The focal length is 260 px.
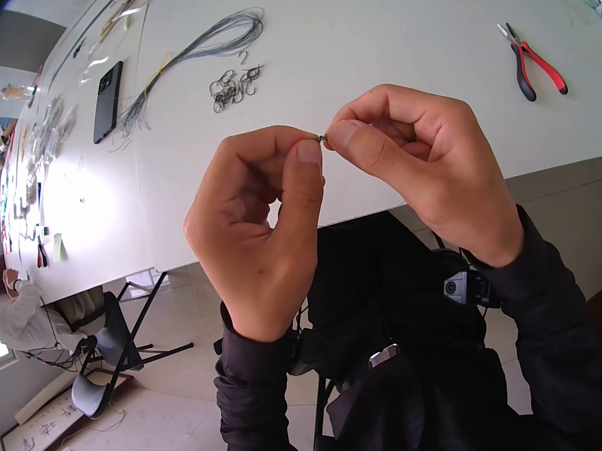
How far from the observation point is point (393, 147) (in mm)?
115

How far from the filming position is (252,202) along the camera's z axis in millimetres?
152

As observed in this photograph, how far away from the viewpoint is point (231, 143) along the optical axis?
0.378 feet

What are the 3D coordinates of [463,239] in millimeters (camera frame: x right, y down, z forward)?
(88, 7, 121)

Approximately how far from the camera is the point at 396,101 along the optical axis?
11.9 cm

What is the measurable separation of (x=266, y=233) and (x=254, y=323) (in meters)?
0.055

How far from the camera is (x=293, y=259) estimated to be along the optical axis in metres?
0.127

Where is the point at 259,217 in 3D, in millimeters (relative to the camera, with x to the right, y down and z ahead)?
(-25, -5, 154)

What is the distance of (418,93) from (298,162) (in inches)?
2.92

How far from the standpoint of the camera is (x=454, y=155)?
111mm

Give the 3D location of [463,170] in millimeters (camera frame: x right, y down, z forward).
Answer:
(79, -28, 108)

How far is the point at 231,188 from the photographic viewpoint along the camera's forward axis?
11.8 centimetres

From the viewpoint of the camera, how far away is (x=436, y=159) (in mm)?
119

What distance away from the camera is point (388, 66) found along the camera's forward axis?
23.6 centimetres
